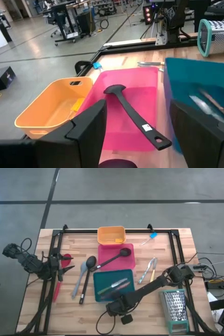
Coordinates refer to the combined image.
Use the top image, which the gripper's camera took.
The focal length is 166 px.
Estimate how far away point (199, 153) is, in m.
0.073
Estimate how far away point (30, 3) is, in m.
5.521
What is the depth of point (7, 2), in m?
5.397
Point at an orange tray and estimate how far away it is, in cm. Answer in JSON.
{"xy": [53, 109], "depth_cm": 50.0}
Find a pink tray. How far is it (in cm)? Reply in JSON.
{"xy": [135, 88], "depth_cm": 52.3}
